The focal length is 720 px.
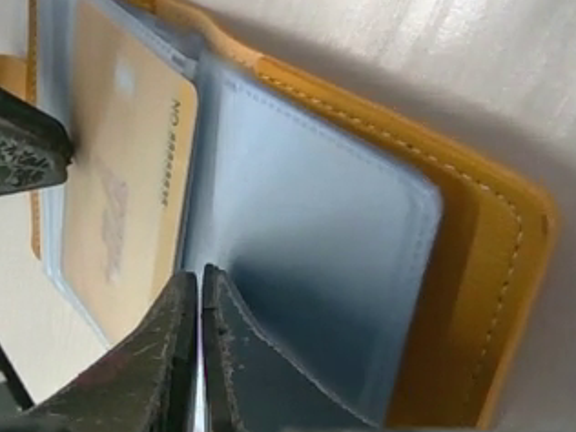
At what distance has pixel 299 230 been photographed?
0.421ft

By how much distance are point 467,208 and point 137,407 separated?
57 millimetres

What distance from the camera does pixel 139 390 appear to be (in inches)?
3.34

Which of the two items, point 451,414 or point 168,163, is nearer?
point 451,414

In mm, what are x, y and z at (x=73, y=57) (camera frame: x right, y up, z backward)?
(-54, 40, -174)

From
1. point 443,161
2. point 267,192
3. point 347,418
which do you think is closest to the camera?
point 347,418

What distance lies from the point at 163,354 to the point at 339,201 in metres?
0.04

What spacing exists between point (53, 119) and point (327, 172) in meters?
0.09

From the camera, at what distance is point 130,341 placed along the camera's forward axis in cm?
10.3

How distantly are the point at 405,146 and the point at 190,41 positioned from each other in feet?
0.18

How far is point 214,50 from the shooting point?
0.14 metres

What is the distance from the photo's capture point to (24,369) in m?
0.29

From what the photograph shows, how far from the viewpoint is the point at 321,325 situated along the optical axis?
0.13 metres

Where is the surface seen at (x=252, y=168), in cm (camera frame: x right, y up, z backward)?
(-0.7, 0.9, -13.4)

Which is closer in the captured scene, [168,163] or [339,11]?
[339,11]

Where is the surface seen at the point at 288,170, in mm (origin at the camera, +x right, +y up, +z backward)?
(0, 8, -127)

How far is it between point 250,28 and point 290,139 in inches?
1.09

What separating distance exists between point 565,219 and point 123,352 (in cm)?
6.4

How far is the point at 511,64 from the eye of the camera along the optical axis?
0.10 metres

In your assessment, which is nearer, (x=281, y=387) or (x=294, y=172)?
(x=281, y=387)

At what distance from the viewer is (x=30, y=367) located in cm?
28.2

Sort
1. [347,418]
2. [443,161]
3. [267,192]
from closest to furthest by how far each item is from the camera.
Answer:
1. [347,418]
2. [443,161]
3. [267,192]

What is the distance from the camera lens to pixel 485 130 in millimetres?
108
